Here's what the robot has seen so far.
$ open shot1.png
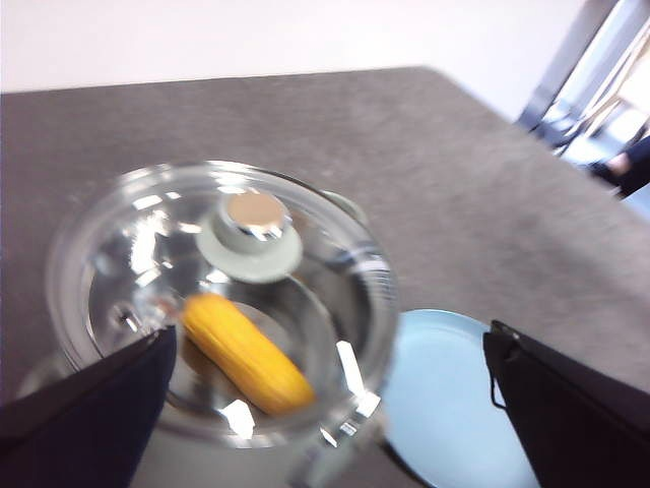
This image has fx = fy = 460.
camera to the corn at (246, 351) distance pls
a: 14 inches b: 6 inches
a
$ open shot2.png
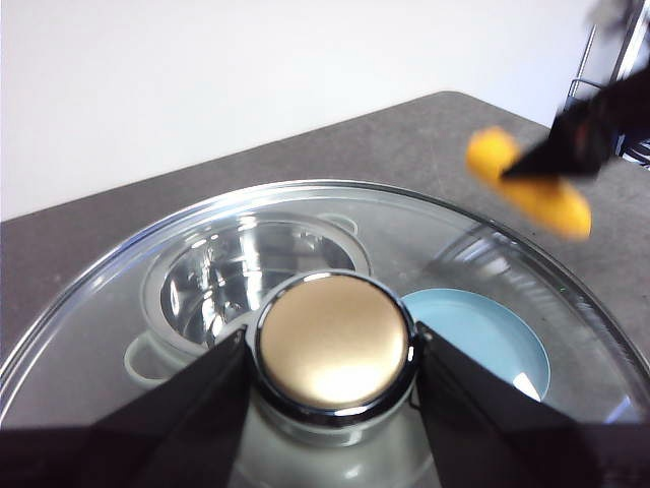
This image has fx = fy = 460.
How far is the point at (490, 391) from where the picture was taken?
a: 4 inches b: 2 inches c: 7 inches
a
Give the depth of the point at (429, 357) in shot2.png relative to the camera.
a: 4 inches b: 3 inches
a
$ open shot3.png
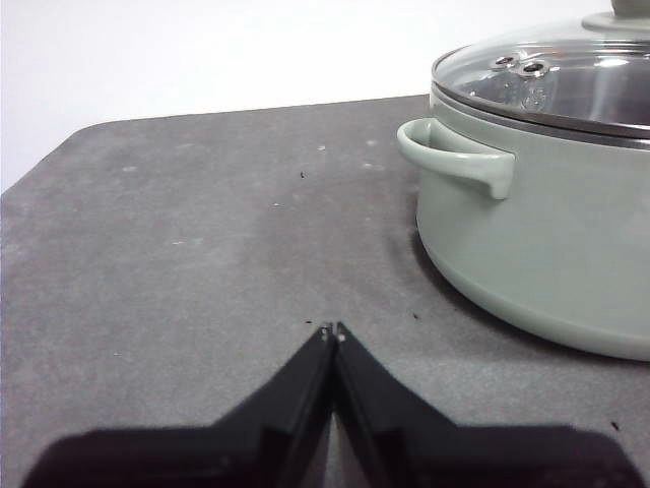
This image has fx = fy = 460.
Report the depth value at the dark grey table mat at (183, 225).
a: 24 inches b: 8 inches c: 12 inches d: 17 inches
d
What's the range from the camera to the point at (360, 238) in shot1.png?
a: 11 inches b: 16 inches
b
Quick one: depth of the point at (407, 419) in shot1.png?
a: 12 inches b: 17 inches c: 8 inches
b
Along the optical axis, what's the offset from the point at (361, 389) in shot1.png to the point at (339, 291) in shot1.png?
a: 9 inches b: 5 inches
b
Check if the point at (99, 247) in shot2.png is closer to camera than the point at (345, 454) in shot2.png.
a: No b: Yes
a
